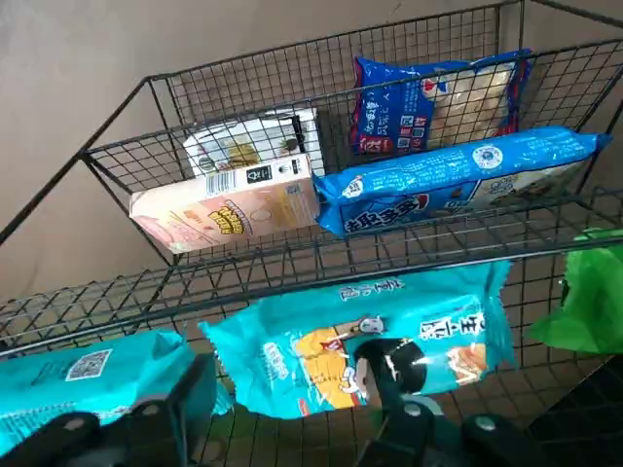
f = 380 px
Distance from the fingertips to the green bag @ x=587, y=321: 11.7 centimetres.
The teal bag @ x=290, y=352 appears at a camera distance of 14.3 centimetres.
